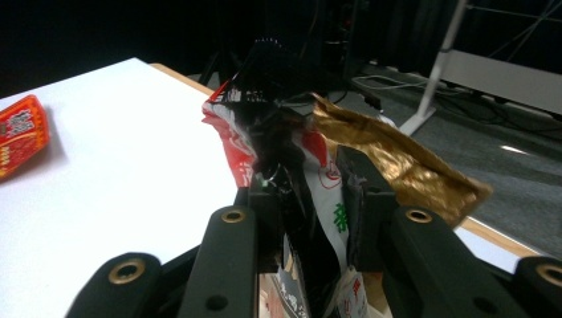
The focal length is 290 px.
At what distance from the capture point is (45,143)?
392 millimetres

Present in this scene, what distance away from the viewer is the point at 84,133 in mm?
445

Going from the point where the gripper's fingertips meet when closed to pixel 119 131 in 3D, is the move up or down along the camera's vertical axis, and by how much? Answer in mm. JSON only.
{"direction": "up", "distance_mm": 48}

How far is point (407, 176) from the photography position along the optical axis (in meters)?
0.097

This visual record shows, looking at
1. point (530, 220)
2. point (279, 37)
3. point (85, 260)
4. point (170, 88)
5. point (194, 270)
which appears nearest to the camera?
point (194, 270)

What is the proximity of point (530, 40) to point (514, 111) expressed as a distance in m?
0.505

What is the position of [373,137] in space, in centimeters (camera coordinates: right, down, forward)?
(3.4, -0.8, 10.5)

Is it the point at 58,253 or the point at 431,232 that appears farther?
the point at 58,253

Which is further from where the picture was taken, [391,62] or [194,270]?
[391,62]

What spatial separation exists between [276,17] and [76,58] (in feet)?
2.890

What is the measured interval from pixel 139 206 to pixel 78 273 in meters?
0.088

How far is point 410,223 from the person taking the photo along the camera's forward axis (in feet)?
0.222

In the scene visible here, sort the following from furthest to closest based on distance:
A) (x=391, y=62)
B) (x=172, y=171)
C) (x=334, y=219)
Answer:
(x=391, y=62) > (x=172, y=171) > (x=334, y=219)

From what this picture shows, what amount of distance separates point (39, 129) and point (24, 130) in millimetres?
22

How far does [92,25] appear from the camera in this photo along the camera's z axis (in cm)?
111.4

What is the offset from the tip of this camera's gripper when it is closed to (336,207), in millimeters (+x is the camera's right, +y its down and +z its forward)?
(7, 8, -29)

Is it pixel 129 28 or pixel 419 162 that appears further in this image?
pixel 129 28

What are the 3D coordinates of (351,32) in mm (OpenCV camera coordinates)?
(363, -638, 1454)

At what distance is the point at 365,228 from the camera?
77mm

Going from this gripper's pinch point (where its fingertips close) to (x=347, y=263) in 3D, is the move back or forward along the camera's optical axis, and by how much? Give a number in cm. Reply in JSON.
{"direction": "back", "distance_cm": 2.7}

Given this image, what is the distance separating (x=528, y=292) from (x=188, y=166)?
375mm

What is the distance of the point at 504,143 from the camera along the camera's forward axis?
4.819 feet

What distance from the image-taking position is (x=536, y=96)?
123.9 cm

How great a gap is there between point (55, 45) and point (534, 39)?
201.0 cm

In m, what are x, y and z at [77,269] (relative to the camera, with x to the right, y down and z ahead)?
(-0.196, 0.107, 0.276)

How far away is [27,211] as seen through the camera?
330 millimetres

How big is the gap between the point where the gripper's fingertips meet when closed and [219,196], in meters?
0.251
